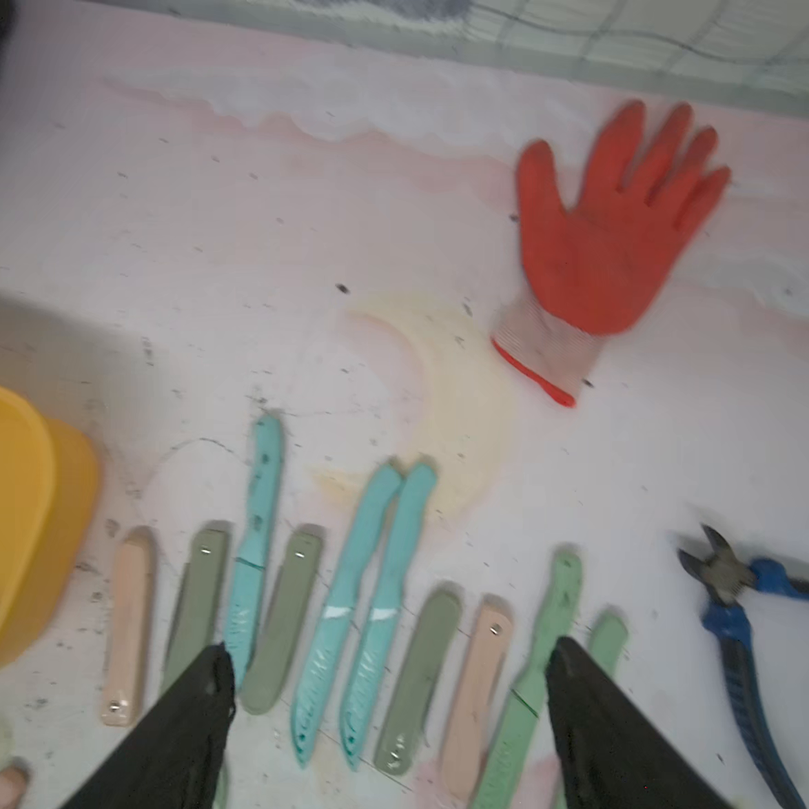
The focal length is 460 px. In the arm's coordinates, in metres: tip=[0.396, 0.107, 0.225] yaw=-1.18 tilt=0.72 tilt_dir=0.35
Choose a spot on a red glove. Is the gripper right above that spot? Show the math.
Red glove: pixel (608, 236)
Spot straight below the gripper: (373, 581)
Error right in the picture ~ 0.160 m
Error up in the picture ~ 0.215 m
Picture right, in the arm's axes = (cos(yaw), sin(yaw)) = (cos(-1.18), sin(-1.18)) = (0.381, -0.925)
Picture up, in the arm's axes = (-sin(yaw), cos(yaw)) = (0.925, 0.381)
Move = error right * picture right + error up * picture up = 0.160 * (0.381, -0.925) + 0.215 * (0.925, 0.381) = (0.260, -0.066) m
Target = tip + move = (0.396, 0.107) + (0.260, -0.066) = (0.656, 0.041) m
Length of the move = sqrt(0.260**2 + (-0.066)**2) = 0.268 m
Lined up (within 0.02 m)? 0.268 >= 0.02, so no
